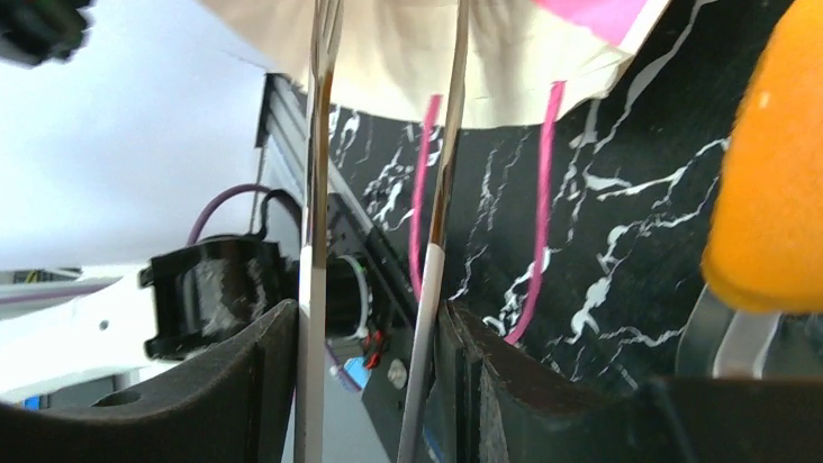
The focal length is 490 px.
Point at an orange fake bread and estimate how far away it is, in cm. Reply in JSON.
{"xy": [786, 259], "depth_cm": 10.3}
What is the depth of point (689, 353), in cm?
16.2
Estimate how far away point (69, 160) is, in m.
0.527
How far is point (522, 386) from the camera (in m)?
0.079
